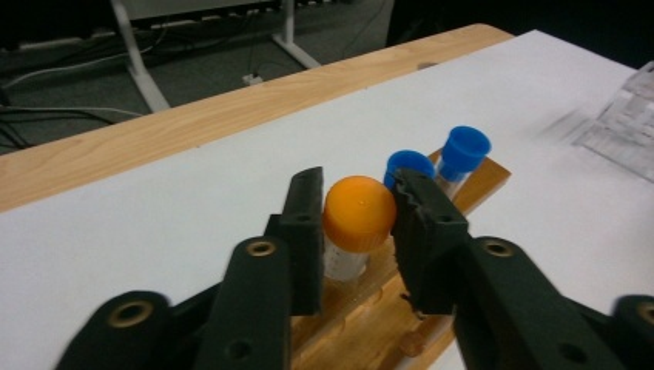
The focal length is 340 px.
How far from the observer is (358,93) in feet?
1.23

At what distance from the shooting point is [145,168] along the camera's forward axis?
0.27m

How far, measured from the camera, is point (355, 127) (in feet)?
1.08

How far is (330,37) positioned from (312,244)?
2.04 m

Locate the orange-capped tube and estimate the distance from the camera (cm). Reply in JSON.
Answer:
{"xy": [353, 221], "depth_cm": 8.6}

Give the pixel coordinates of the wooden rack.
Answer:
(370, 307)

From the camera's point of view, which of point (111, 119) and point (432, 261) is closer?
point (432, 261)

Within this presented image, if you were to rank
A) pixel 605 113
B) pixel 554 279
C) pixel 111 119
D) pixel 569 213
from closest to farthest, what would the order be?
pixel 554 279
pixel 569 213
pixel 605 113
pixel 111 119

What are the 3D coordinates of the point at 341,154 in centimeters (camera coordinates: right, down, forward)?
(1.4, -2.7, 29.9)

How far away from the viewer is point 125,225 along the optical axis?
0.741 ft

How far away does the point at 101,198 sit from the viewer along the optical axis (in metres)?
0.24

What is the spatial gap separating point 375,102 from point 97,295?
11.68 inches

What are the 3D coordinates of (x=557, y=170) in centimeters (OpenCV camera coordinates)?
(21.9, -1.4, 31.3)

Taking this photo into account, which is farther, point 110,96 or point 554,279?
point 110,96

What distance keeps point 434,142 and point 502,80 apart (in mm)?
187

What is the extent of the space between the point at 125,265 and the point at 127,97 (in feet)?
4.64

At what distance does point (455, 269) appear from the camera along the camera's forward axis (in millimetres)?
71

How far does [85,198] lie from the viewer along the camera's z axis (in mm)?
239

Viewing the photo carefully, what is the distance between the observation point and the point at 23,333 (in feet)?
0.57
